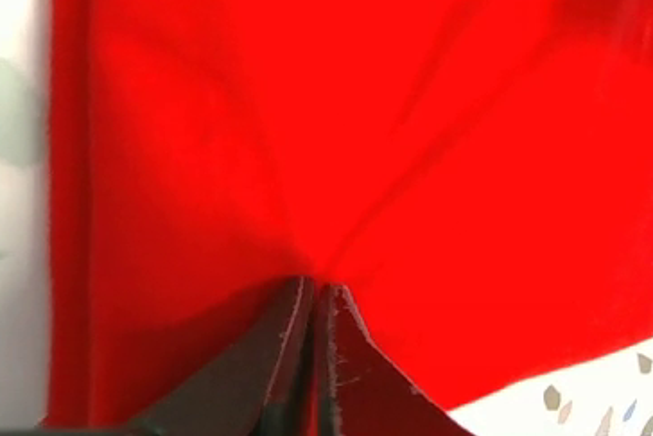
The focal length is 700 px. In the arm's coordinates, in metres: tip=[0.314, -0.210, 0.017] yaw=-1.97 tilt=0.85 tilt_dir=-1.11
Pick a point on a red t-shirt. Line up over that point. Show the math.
Red t-shirt: at (400, 17)
Where the gripper would land: (294, 283)
Offset right in the picture ≈ 0.027 m
Offset up in the picture ≈ 0.057 m
Picture right, in the arm's axes = (cos(yaw), sin(yaw)) = (cos(-1.97), sin(-1.97)) = (-0.389, -0.921)
Picture up, in the arm's axes = (-sin(yaw), cos(yaw)) = (0.921, -0.389)
Move = offset right * picture right + offset up * picture up = 0.027 * (-0.389, -0.921) + 0.057 * (0.921, -0.389) = (0.042, -0.047) m
New position = tip + move = (0.314, -0.210) + (0.042, -0.047) = (0.356, -0.257) m
Distance to move = sqrt(0.042^2 + (-0.047)^2) = 0.063 m
Already lined up (within 0.02 m)? 0.063 >= 0.02, so no
